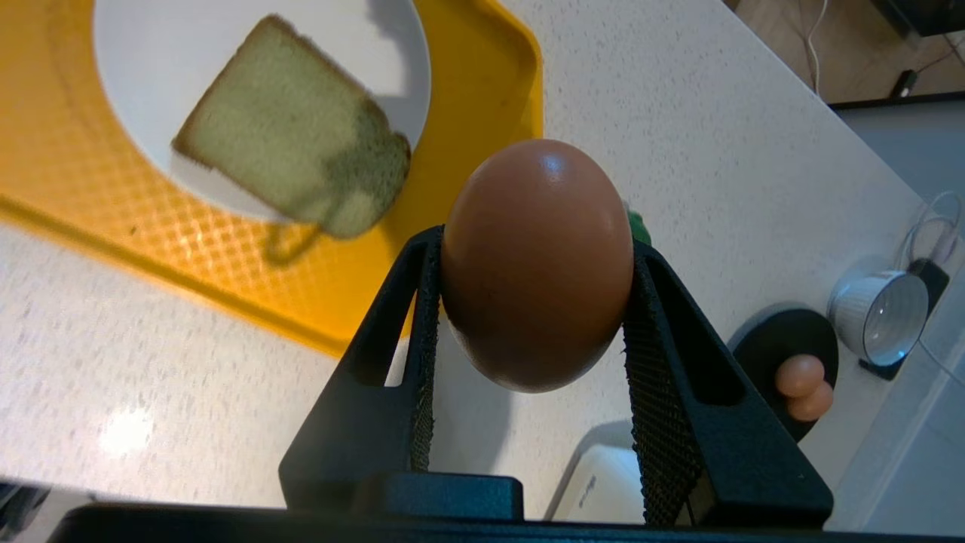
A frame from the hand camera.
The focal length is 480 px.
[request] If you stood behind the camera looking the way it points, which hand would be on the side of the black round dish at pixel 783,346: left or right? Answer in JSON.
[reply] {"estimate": "right"}
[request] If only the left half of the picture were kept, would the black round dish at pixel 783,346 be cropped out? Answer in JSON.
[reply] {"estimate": "yes"}
